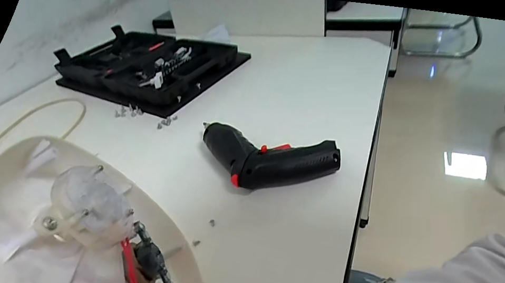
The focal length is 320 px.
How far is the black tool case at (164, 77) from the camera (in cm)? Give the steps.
Edges: (54, 52), (220, 79)
Physical span across the line of sight ≈ 35.5 cm
Apparent span = √((220 − 54)² + (79 − 52)²) = 168 px
Distance = focal length × physical span ÷ apparent span = 320 × 35.5 ÷ 168 = 67.6 cm
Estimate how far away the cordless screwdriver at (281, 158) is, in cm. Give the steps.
Edges: (203, 141), (340, 163)
Physical span across the line of sight ≈ 17.1 cm
Apparent span = √((340 − 203)² + (163 − 141)²) = 139 px
Distance = focal length × physical span ÷ apparent span = 320 × 17.1 ÷ 139 = 39.4 cm
